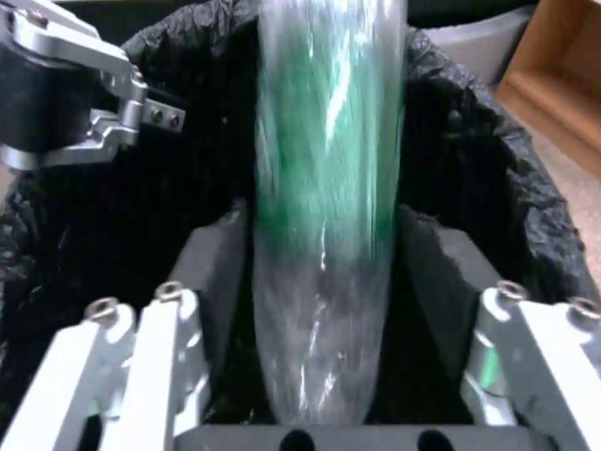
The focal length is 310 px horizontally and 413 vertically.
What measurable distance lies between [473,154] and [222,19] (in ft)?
0.50

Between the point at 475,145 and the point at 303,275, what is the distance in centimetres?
11.5

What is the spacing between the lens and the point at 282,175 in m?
0.12

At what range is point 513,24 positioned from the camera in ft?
3.03

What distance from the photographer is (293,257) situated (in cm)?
12.3

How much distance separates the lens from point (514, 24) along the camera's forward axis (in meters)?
0.93

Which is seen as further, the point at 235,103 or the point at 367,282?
the point at 235,103

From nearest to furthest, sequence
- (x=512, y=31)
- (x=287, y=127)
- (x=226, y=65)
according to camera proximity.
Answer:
(x=287, y=127) < (x=226, y=65) < (x=512, y=31)

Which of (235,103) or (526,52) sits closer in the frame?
(235,103)

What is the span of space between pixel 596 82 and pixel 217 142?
1336mm

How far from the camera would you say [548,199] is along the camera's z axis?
0.14 metres

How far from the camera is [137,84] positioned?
143 millimetres

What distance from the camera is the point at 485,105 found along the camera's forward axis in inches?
6.36

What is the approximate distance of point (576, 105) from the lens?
93.1cm

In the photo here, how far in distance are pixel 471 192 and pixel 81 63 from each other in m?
0.19

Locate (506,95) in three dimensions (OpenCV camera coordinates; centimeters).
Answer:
(69.2, -32.7, 101.9)

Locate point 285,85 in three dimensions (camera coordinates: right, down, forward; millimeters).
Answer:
(-6, -40, 117)

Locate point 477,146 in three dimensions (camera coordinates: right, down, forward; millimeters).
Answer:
(97, -33, 166)

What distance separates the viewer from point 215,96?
188 millimetres

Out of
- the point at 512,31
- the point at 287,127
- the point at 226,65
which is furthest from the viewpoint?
the point at 512,31

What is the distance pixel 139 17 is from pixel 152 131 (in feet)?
1.42

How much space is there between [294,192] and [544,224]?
0.371ft

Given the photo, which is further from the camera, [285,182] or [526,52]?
[526,52]
